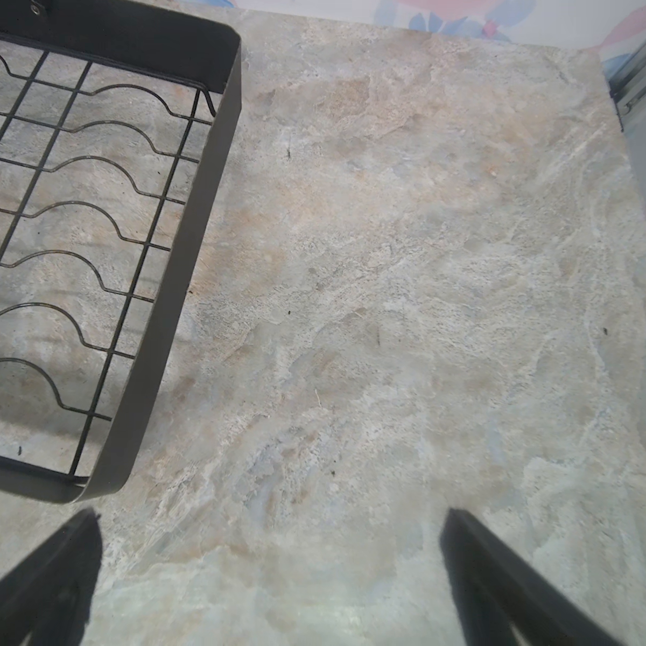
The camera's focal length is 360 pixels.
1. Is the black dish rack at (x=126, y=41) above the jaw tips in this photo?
Yes.
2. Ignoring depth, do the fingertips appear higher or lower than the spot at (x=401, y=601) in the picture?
Higher.
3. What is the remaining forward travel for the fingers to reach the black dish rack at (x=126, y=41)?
Approx. 26.6 cm.
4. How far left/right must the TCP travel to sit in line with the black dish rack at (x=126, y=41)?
10.4 cm to the left.
